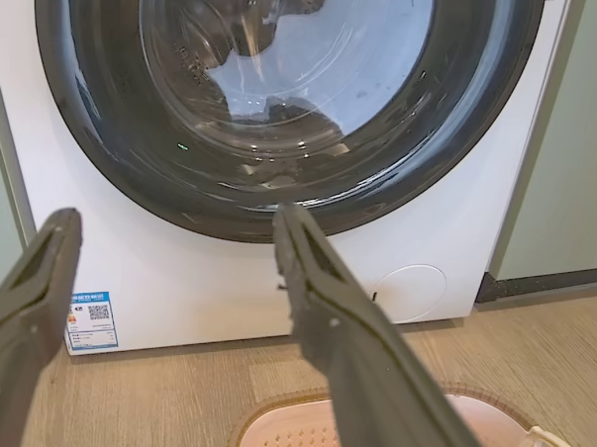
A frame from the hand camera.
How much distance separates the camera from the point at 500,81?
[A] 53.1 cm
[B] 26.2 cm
[A]
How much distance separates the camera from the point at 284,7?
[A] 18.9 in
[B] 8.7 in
[A]
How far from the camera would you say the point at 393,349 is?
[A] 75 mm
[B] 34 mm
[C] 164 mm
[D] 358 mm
[A]
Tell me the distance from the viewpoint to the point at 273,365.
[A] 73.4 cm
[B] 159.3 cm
[A]
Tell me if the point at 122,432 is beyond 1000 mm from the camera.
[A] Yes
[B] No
[B]
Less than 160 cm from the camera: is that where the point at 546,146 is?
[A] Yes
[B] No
[A]
